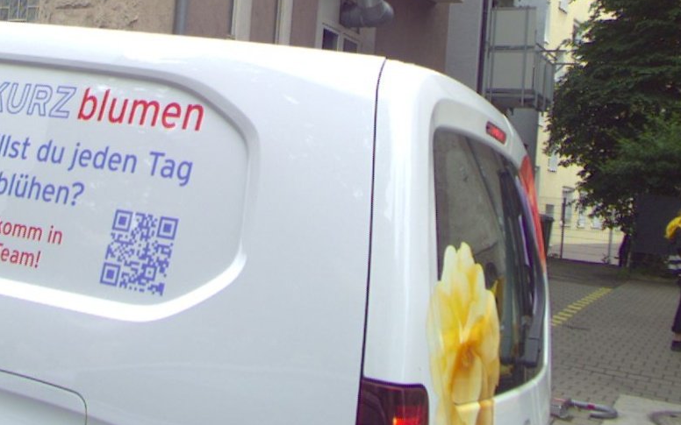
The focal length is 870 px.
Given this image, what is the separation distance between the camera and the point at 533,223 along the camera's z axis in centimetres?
223

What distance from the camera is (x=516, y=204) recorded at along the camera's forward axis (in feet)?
7.38

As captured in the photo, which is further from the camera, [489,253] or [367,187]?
[489,253]

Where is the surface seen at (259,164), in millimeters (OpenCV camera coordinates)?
(-142, -79, 1477)

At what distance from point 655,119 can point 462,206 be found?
22.5m

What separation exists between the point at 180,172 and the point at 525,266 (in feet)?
3.12

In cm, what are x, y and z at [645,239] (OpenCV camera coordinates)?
(634, 49, 1989)

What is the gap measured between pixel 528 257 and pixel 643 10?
23.5 m

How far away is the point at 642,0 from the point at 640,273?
271 inches

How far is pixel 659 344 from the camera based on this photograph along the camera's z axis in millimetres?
10998

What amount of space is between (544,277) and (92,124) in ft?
3.71

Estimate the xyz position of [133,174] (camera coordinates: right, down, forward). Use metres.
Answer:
(-0.42, -0.07, 1.70)

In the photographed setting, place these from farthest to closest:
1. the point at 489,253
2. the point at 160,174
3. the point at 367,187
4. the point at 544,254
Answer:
1. the point at 544,254
2. the point at 489,253
3. the point at 160,174
4. the point at 367,187

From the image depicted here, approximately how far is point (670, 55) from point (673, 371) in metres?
15.2

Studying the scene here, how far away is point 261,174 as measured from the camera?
147cm

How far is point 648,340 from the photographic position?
1151cm

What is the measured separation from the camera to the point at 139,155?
165 cm

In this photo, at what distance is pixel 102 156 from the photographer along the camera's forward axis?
1685 mm

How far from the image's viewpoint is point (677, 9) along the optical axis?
74.4 feet

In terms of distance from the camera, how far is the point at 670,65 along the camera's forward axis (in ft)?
79.6

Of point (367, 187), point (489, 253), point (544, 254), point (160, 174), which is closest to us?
point (367, 187)

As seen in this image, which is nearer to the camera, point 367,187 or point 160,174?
point 367,187
